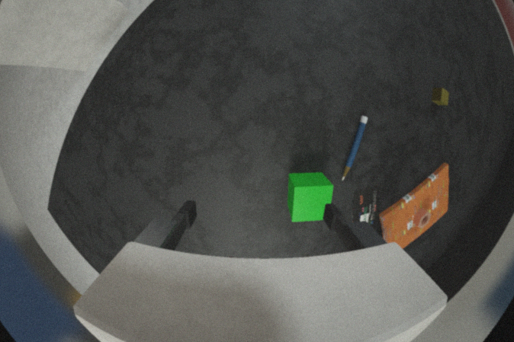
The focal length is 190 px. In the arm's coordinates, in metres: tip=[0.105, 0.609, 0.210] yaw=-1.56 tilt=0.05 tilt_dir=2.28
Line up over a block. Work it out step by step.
Block: pixel (308, 196)
Going straight down, the gripper lands at: (261, 164)
Offset right in the image ≈ 0.065 m
Offset up in the image ≈ -0.026 m
Image right, in the arm's axes = (cos(yaw), sin(yaw)) = (cos(-1.56), sin(-1.56)) = (0.011, -1.000)
Image up, in the arm's axes = (-sin(yaw), cos(yaw)) = (1.000, 0.011)
Move = offset right * image right + offset up * image up = 0.065 * (0.011, -1.000) + (-0.026) * (1.000, 0.011) = (-0.025, -0.065) m
Target = tip + move = (0.105, 0.609) + (-0.025, -0.065) = (0.080, 0.544) m
Distance to move = sqrt((-0.025)^2 + (-0.065)^2) = 0.070 m
Lined up before moving (within 0.02 m)? 0.070 >= 0.02, so no
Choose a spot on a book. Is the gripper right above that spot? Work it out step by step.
Book: pixel (412, 203)
Going straight down, the gripper lands at: (261, 164)
Offset right in the image ≈ 0.321 m
Offset up in the image ≈ -0.074 m
Image right, in the arm's axes = (cos(yaw), sin(yaw)) = (cos(-1.56), sin(-1.56)) = (0.011, -1.000)
Image up, in the arm's axes = (-sin(yaw), cos(yaw)) = (1.000, 0.011)
Move = offset right * image right + offset up * image up = 0.321 * (0.011, -1.000) + (-0.074) * (1.000, 0.011) = (-0.070, -0.322) m
Target = tip + move = (0.105, 0.609) + (-0.070, -0.322) = (0.035, 0.287) m
Distance to move = sqrt((-0.070)^2 + (-0.322)^2) = 0.330 m
Lined up (within 0.02 m)? 0.330 >= 0.02, so no
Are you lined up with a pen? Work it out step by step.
Pen: pixel (355, 145)
Going straight down, the gripper lands at: (261, 164)
Offset right in the image ≈ 0.147 m
Offset up in the image ≈ 0.038 m
Image right, in the arm's axes = (cos(yaw), sin(yaw)) = (cos(-1.56), sin(-1.56)) = (0.011, -1.000)
Image up, in the arm's axes = (-sin(yaw), cos(yaw)) = (1.000, 0.011)
Move = offset right * image right + offset up * image up = 0.147 * (0.011, -1.000) + 0.038 * (1.000, 0.011) = (0.040, -0.147) m
Target = tip + move = (0.105, 0.609) + (0.040, -0.147) = (0.145, 0.462) m
Distance to move = sqrt(0.040^2 + (-0.147)^2) = 0.152 m
Lined up (within 0.02 m)? 0.152 >= 0.02, so no
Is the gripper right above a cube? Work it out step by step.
Cube: pixel (440, 96)
Going straight down, the gripper lands at: (261, 164)
Offset right in the image ≈ 0.342 m
Offset up in the image ≈ 0.146 m
Image right, in the arm's axes = (cos(yaw), sin(yaw)) = (cos(-1.56), sin(-1.56)) = (0.011, -1.000)
Image up, in the arm's axes = (-sin(yaw), cos(yaw)) = (1.000, 0.011)
Move = offset right * image right + offset up * image up = 0.342 * (0.011, -1.000) + 0.146 * (1.000, 0.011) = (0.150, -0.340) m
Target = tip + move = (0.105, 0.609) + (0.150, -0.340) = (0.255, 0.269) m
Distance to move = sqrt(0.150^2 + (-0.340)^2) = 0.372 m
Lined up (within 0.02 m)? 0.372 >= 0.02, so no
